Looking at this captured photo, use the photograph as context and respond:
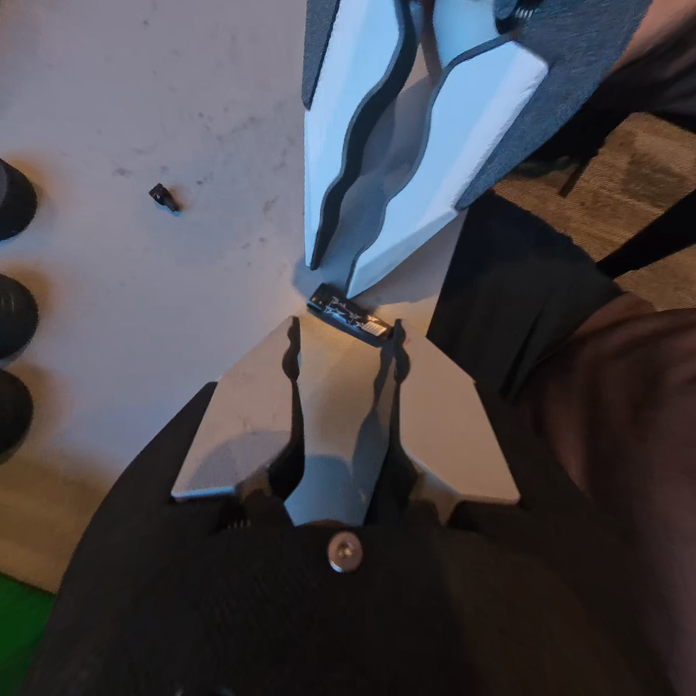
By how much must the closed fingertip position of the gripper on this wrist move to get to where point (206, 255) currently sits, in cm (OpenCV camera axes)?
(-7.5, -3.5, 0.4)

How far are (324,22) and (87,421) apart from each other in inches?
7.61

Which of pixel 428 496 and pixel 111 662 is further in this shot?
pixel 428 496

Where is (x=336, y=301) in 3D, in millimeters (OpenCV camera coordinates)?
(-6, -24, 150)

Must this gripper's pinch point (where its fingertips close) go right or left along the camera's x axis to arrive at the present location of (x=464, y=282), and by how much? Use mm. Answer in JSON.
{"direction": "right", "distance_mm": 100}

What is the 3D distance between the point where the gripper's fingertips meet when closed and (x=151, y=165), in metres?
0.136

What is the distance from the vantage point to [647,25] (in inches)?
3.93

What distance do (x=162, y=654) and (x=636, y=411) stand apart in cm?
21.3

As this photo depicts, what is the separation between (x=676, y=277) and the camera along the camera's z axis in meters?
0.912

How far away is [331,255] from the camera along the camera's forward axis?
160 millimetres

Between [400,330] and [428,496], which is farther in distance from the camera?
[400,330]

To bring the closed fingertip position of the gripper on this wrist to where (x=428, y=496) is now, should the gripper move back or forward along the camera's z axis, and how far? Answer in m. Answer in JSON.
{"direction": "back", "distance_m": 0.085}

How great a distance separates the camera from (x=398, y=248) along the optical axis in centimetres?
12.2

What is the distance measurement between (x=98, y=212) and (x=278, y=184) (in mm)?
96

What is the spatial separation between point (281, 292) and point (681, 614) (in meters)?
0.216

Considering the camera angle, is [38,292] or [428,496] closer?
[428,496]

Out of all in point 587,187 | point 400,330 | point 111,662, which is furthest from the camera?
point 587,187

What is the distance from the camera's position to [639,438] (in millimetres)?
147

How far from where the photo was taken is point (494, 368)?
9.63 inches

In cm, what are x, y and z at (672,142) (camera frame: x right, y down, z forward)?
(108.0, -68.3, 97.1)

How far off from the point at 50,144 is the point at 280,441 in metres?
0.212

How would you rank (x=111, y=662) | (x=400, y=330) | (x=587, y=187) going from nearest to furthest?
(x=111, y=662) → (x=400, y=330) → (x=587, y=187)

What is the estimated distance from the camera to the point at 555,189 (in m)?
0.932

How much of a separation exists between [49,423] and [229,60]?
0.717ft

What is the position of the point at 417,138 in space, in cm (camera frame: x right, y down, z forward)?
(4.1, -12.2, 17.0)

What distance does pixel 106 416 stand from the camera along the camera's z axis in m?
0.144

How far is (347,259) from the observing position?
0.526 feet
